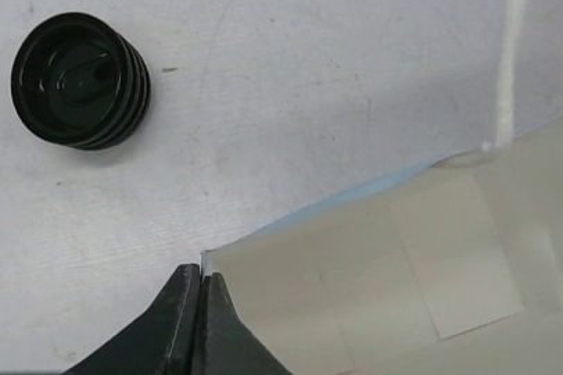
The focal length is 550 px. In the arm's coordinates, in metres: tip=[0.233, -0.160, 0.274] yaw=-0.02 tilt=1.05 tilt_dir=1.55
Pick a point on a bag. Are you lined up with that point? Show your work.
Bag: at (444, 297)
Going straight down, the gripper lands at: (215, 300)
Error right in the image: about 0.166 m
Error up in the image: about 0.004 m
Image right, in the arm's axes = (cos(yaw), sin(yaw)) = (cos(-0.02), sin(-0.02)) = (1.000, -0.020)
Image up, in the arm's axes = (-sin(yaw), cos(yaw)) = (0.020, 1.000)
Move = error right * image right + error up * image up = 0.166 * (1.000, -0.020) + 0.004 * (0.020, 1.000) = (0.166, 0.001) m
Target = tip + move = (0.233, -0.160) + (0.166, 0.001) = (0.399, -0.159) m
Distance to move = sqrt(0.166^2 + 0.001^2) = 0.166 m
Lined up (within 0.02 m)? 0.166 >= 0.02, so no
